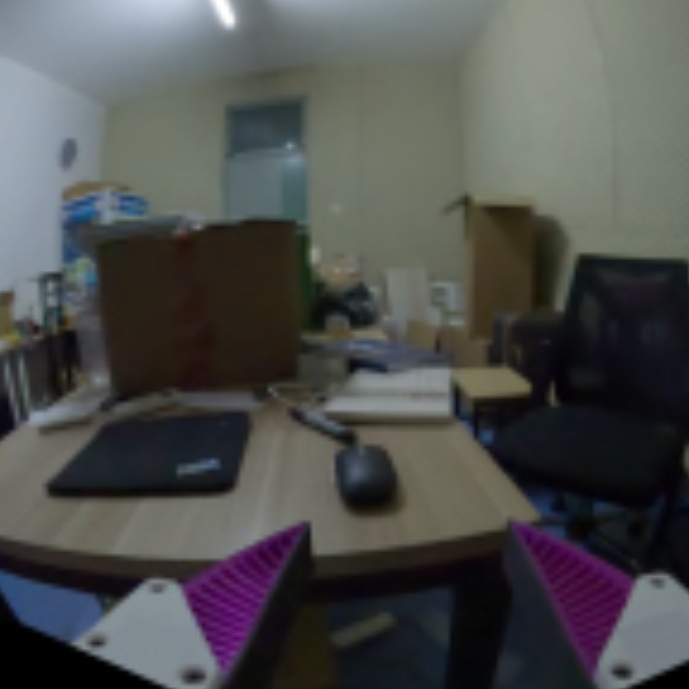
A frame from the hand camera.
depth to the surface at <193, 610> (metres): 0.09
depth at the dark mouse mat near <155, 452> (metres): 0.49
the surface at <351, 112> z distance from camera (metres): 3.71
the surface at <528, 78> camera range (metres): 2.11
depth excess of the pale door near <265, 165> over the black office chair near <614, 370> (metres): 2.65
